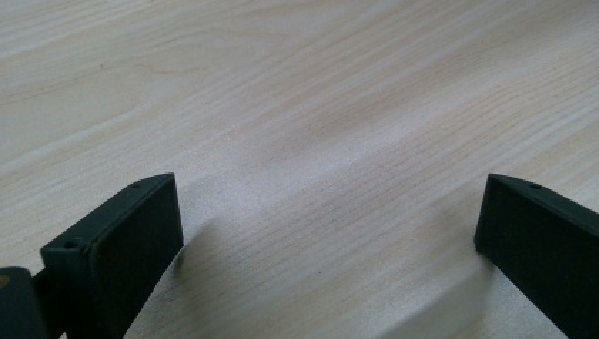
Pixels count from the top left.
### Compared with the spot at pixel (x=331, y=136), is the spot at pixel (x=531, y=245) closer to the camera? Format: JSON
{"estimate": true}

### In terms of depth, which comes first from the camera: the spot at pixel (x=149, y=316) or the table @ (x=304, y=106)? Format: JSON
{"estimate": "spot at pixel (x=149, y=316)"}

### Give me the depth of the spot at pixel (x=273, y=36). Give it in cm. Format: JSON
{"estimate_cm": 14.4}

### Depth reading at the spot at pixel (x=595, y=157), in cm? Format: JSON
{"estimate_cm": 11.1}

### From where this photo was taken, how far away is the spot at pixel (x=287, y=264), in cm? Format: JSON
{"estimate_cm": 10.0}

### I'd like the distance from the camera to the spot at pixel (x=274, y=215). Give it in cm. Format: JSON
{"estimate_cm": 10.7}

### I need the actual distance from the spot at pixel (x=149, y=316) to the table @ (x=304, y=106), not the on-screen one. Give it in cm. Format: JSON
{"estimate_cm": 9.1}

